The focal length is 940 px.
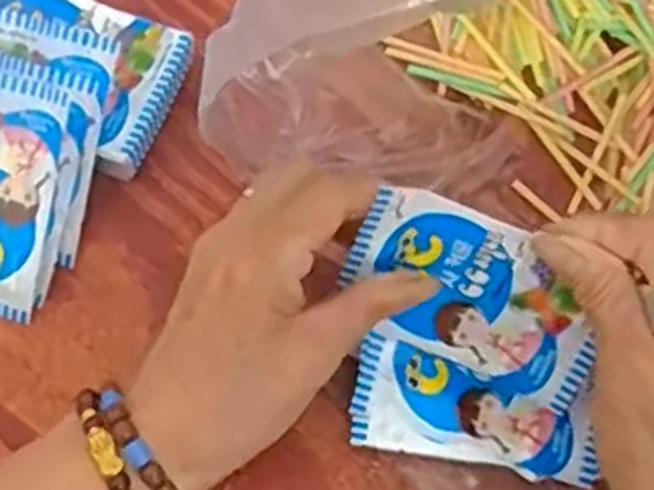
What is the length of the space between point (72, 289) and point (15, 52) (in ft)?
0.36

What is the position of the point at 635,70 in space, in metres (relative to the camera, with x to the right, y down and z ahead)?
(0.150, -0.085, 0.461)

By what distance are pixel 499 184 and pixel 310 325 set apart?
147 mm

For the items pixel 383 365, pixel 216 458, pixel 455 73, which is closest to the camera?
pixel 216 458

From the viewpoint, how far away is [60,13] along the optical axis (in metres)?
0.44

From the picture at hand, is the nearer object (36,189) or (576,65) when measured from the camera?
(36,189)

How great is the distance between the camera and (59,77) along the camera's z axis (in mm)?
410

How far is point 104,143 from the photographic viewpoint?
0.42 meters

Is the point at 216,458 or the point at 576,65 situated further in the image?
the point at 576,65

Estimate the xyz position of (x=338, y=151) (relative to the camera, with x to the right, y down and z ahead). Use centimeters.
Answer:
(0.5, -4.1, 41.8)

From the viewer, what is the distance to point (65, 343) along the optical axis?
1.370ft

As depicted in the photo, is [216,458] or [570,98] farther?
[570,98]

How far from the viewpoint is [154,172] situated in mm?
442

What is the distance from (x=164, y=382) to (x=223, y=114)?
0.11 meters

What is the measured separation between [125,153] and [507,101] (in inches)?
7.11

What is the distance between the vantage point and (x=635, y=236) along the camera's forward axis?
12.89 inches

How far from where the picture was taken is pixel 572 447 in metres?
0.39

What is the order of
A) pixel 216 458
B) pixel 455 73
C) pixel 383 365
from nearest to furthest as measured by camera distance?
1. pixel 216 458
2. pixel 383 365
3. pixel 455 73

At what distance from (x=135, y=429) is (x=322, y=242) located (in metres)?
0.09

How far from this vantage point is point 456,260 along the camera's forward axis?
369 millimetres

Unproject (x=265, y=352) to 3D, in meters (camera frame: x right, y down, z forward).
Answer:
(-0.022, 0.038, 0.330)

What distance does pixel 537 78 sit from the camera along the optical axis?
0.46 m

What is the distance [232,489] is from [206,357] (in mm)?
96
